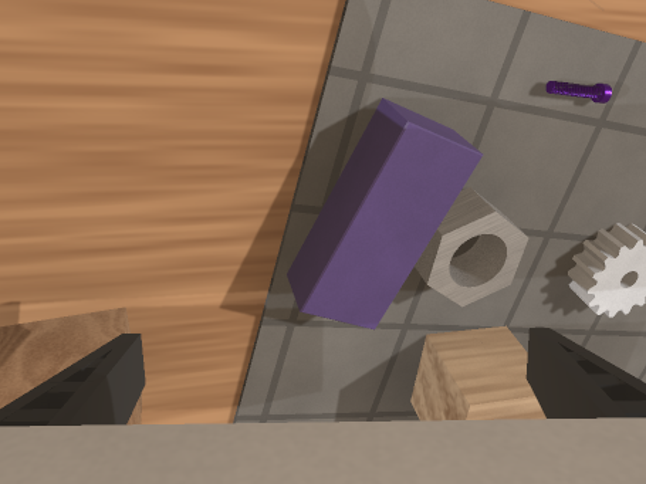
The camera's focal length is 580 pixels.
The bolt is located 0.16 m from the end effector's fingertips.
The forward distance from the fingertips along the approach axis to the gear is 0.14 m.
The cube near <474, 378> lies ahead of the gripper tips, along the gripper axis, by 0.12 m.
